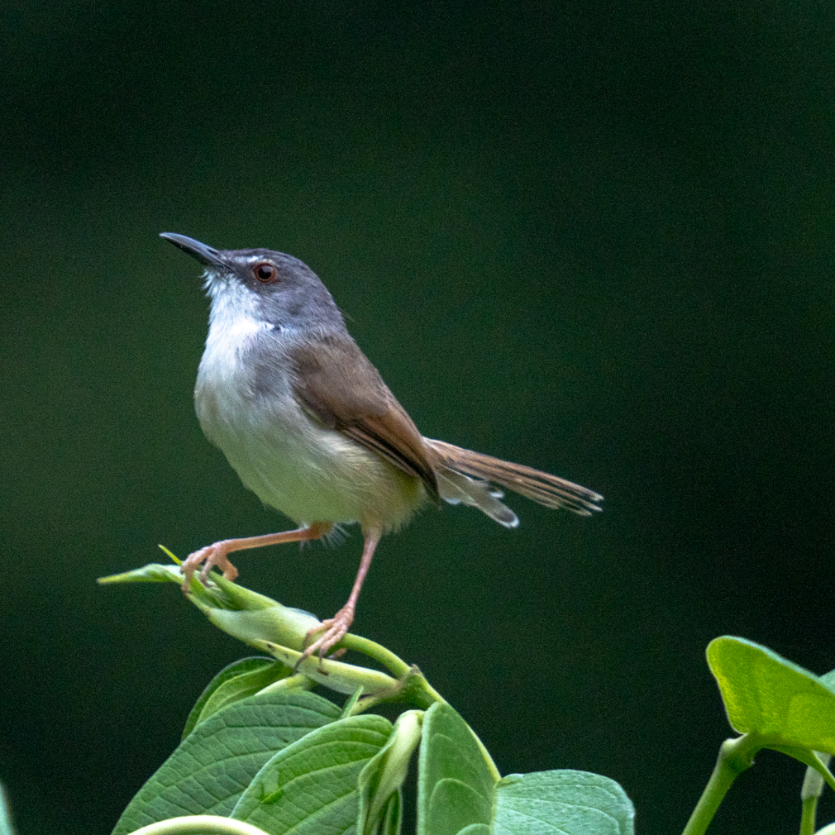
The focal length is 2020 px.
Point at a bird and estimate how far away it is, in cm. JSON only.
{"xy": [324, 426], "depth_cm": 40.6}
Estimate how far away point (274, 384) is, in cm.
40.2
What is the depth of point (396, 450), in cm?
40.9
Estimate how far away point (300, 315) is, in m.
0.433
